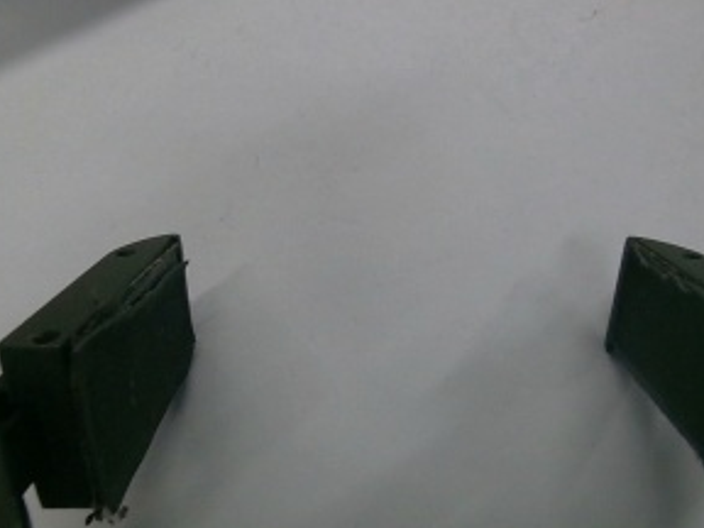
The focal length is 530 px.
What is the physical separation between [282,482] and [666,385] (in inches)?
2.52

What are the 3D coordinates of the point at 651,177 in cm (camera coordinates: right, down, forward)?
(6.9, -2.0, 12.1)

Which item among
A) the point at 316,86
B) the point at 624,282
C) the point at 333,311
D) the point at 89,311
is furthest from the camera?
the point at 316,86

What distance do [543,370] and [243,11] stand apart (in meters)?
0.120

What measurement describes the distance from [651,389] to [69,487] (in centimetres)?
8.3

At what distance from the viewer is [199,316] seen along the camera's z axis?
0.347 feet

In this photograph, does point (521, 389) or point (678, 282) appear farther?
point (521, 389)

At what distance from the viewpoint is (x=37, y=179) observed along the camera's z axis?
0.121 meters

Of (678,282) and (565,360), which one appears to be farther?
(565,360)

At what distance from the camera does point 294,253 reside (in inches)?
4.41

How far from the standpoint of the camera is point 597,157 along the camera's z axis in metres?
0.123

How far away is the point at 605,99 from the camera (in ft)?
0.431

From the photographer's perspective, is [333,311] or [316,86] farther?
[316,86]

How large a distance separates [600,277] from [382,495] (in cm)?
6.2

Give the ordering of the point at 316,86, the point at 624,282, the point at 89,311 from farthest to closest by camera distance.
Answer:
the point at 316,86
the point at 624,282
the point at 89,311

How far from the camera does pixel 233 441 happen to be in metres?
0.095

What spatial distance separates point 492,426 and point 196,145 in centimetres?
8.9

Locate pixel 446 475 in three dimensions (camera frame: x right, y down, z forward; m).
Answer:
(0.017, 0.037, 0.092)

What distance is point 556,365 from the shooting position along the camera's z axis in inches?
3.97

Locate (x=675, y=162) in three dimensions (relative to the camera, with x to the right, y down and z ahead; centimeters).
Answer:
(7.6, -2.4, 12.3)

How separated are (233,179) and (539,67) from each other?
0.083 metres

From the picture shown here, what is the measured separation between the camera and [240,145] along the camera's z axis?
0.410 feet

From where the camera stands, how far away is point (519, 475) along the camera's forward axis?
9.2cm
